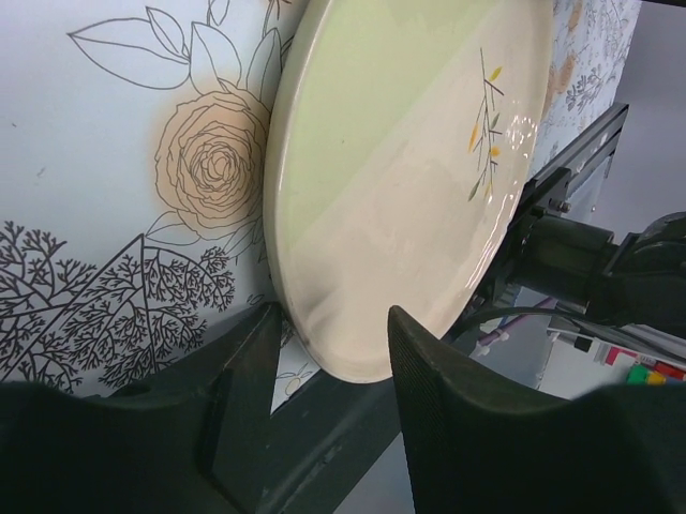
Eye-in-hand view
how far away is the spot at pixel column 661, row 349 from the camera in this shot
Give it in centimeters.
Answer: 55.8 centimeters.
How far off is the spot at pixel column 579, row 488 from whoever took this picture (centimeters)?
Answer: 3.5 centimeters.
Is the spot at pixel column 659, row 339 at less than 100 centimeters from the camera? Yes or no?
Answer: Yes.
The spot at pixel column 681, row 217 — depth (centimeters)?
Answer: 28.6 centimeters.
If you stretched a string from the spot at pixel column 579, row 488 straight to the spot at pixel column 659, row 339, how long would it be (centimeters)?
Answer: 67.8 centimeters.
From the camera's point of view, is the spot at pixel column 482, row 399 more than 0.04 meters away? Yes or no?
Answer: Yes.
